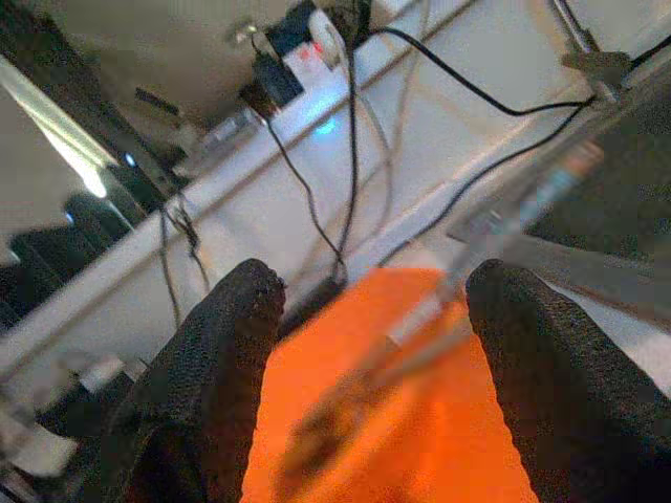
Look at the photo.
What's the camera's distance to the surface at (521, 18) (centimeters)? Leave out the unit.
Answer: 52.5
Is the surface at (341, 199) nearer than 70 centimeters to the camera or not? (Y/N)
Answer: Y.
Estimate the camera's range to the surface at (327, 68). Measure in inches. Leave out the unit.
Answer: 22.6
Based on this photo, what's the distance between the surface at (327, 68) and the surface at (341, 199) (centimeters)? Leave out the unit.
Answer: 18.3
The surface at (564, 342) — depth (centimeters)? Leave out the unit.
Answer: 6.8
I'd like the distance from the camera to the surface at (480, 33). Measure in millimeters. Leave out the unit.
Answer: 527
